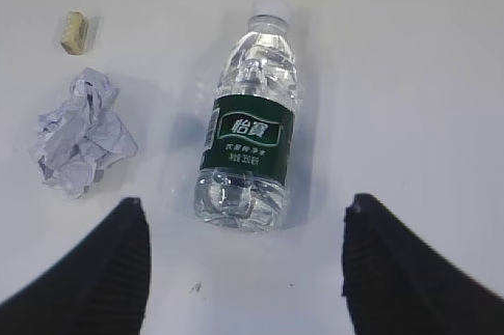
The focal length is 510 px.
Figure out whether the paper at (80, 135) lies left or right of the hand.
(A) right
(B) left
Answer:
(B)
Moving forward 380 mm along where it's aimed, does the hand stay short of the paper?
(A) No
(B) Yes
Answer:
(A)
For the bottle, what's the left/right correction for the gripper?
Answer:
Right: 9 mm.
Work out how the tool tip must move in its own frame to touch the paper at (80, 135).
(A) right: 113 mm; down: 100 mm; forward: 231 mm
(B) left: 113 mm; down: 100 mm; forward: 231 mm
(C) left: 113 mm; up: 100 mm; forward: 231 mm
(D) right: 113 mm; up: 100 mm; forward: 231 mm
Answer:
(B)
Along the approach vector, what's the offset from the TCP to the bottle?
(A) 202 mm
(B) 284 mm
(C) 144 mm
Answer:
(A)
